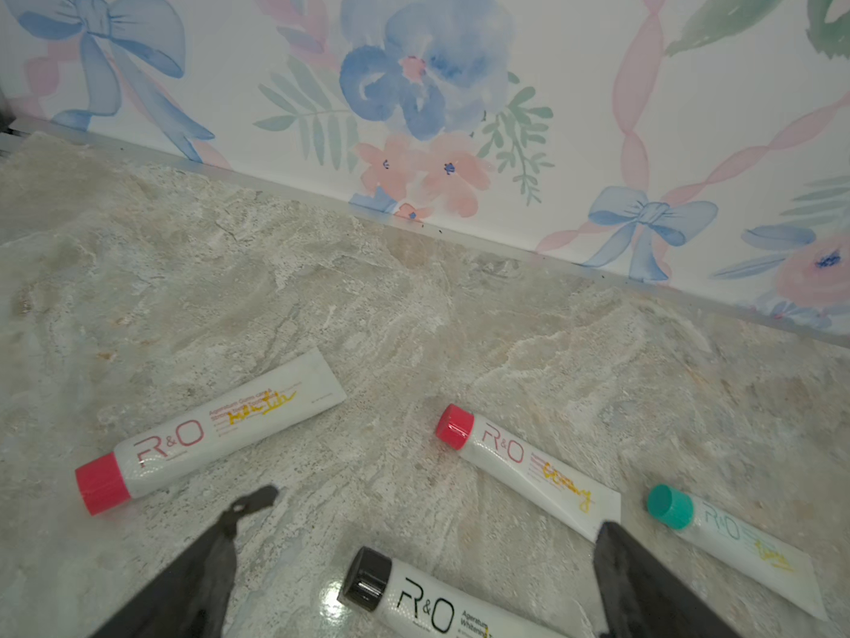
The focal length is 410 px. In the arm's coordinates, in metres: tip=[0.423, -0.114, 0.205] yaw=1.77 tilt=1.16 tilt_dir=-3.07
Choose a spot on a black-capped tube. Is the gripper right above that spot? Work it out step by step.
Black-capped tube: pixel (448, 614)
Where the gripper would land: (332, 601)
Error right in the picture: about 0.064 m
Error up in the picture: about -0.006 m
Picture right, in the arm's axes = (cos(yaw), sin(yaw)) = (cos(1.77), sin(1.77)) = (-0.198, 0.980)
Picture up, in the arm's axes = (-sin(yaw), cos(yaw)) = (-0.980, -0.198)
Move = error right * picture right + error up * picture up = 0.064 * (-0.198, 0.980) + (-0.006) * (-0.980, -0.198) = (-0.007, 0.064) m
Target = tip + move = (0.423, -0.114) + (-0.007, 0.064) = (0.416, -0.050) m
Length of the move = sqrt((-0.007)^2 + 0.064^2) = 0.064 m
Lined up (within 0.02 m)? 0.064 >= 0.02, so no
